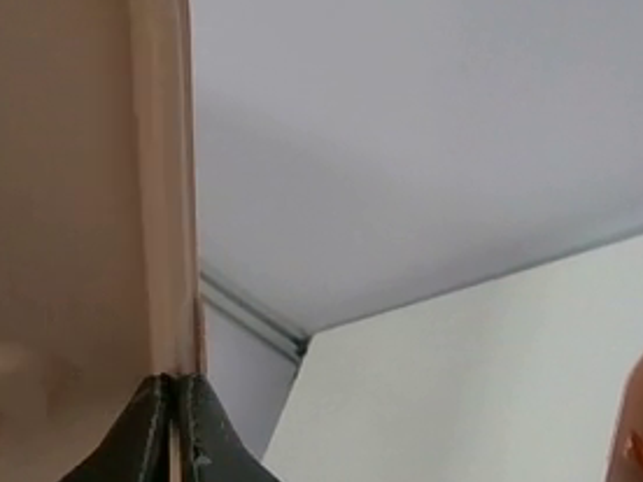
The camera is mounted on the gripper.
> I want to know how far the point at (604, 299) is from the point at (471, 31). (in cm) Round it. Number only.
21
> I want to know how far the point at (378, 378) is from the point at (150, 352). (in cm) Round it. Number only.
70
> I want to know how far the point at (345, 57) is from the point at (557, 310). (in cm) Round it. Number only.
24
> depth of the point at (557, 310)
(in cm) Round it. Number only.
69
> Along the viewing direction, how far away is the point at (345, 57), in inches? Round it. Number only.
25
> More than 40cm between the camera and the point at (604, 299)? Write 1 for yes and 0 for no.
1
